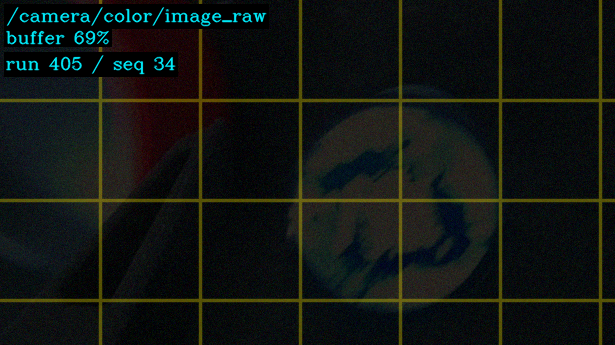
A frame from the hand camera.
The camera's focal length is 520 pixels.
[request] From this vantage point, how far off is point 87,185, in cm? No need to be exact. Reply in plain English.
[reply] Approximately 21cm.
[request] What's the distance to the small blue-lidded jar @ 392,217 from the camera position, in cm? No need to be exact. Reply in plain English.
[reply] Depth: 10cm.
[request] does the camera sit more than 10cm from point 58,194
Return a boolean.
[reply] True
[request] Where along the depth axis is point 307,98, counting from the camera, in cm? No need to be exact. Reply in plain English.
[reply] 18cm or so.
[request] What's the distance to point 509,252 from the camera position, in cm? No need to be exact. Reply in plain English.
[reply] Point 509,252 sits about 17cm away.
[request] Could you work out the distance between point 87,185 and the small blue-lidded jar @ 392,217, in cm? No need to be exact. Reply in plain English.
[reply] My estimate is 15cm.
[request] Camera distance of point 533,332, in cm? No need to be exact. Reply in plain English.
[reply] Somewhere near 18cm.
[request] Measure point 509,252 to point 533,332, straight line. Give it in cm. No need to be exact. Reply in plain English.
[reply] Straight line: 3cm.
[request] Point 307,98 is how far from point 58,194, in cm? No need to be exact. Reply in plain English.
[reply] approx 11cm
